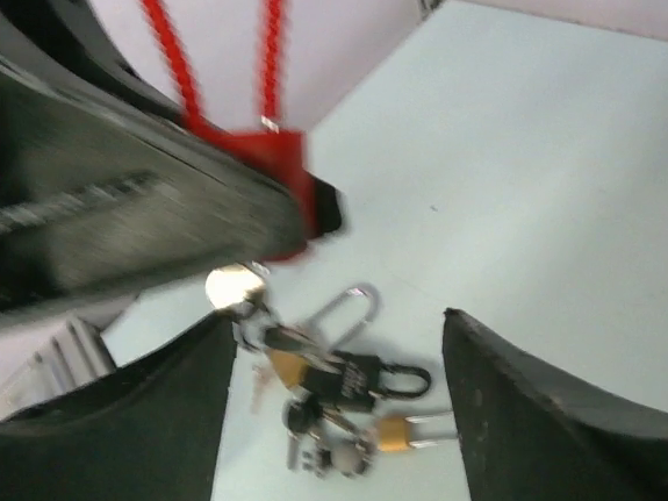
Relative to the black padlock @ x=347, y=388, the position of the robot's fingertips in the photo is higher.
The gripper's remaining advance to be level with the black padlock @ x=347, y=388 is 5 inches.
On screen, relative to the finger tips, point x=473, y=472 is lower.
